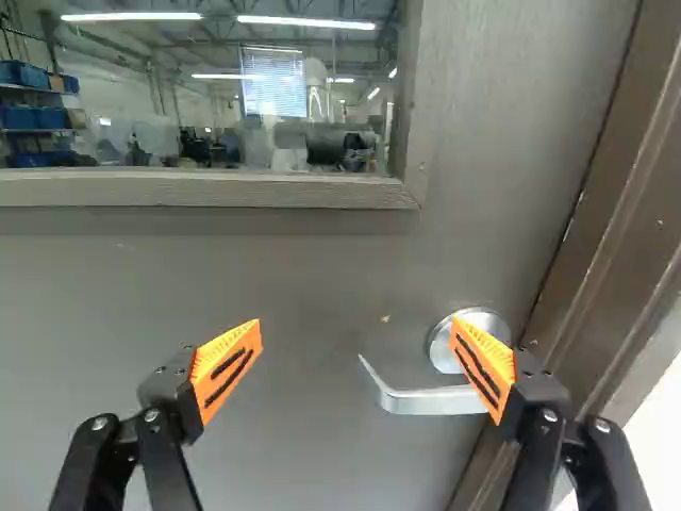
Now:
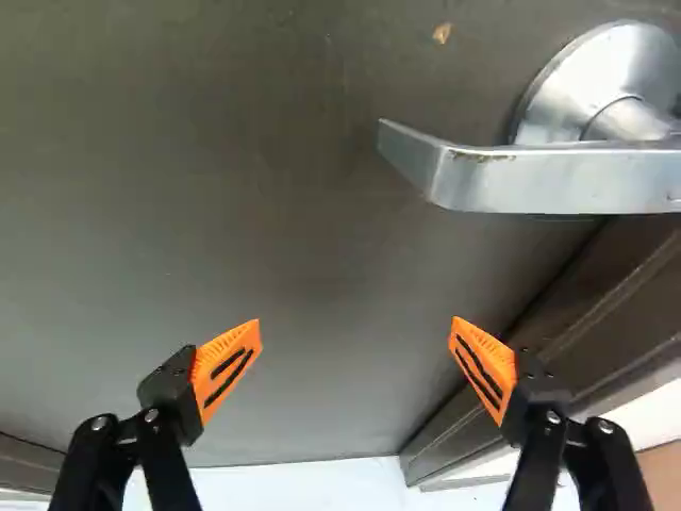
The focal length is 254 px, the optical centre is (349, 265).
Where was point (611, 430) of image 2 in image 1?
on the gripper
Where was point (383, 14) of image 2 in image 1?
[360, 303]
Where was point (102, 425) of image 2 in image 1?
on the gripper
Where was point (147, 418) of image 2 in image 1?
on the gripper
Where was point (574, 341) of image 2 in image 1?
[502, 464]
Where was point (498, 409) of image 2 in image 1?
on the gripper
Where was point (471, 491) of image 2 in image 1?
out of view
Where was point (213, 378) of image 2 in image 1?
on the gripper
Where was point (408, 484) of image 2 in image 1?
out of view
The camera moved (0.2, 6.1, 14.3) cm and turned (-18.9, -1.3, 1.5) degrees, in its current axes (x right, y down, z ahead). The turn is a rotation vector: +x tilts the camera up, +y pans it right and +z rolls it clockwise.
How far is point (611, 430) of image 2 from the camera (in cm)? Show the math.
Same point in image 1: it moves with the camera, so can't triangulate
Depth ~ 9.4 cm
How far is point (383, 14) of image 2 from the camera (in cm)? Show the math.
Same point in image 1: (360, 303)
Lens distortion: small
Corrected for the turn = (360, 303) rotated by (18.9, 1.3, -1.5) degrees = (366, 218)
Disparity in y = 218 - 14 = 204 px
Pixels from centre = 218 - 265 = -47 px
Depth = (focal length * move down - pixels from centre * move ahead) / disparity = (254 * 6.1 - (-47) * 14.3) / 204 = (1549.4 - (-672.1)) / 204 = 2221.5 / 204 = 10.9 cm
